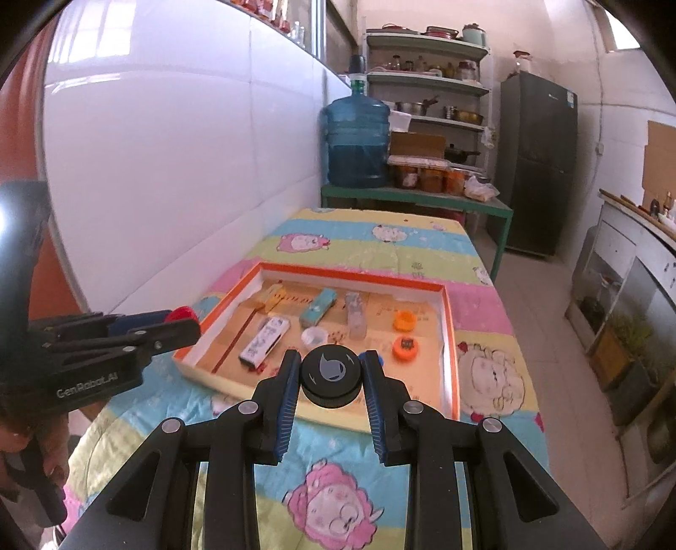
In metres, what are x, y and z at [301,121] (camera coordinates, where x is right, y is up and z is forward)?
(-0.103, 0.547, 0.721)

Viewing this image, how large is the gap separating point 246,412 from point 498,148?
7.699 ft

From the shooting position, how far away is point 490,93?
1.288 meters

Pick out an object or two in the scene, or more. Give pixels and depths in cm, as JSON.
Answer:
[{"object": "round black ribbed cap", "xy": [331, 375], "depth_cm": 11.3}]

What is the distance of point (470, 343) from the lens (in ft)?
1.003

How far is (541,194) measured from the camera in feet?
4.660

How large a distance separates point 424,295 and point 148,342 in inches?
13.79

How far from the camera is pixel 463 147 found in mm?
1806

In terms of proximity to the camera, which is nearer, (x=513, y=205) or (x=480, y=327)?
(x=480, y=327)

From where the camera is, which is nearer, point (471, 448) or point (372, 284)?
point (471, 448)

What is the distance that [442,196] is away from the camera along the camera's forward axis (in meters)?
0.945

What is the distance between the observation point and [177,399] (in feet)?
0.772

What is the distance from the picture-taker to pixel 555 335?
38.36 inches

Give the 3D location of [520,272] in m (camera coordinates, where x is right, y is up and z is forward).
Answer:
(1.315, 0.119, 1.494)

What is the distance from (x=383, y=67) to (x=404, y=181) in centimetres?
151.8

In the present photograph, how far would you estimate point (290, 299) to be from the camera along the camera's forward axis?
1.272 ft

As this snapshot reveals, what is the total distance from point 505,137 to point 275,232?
77.49 inches
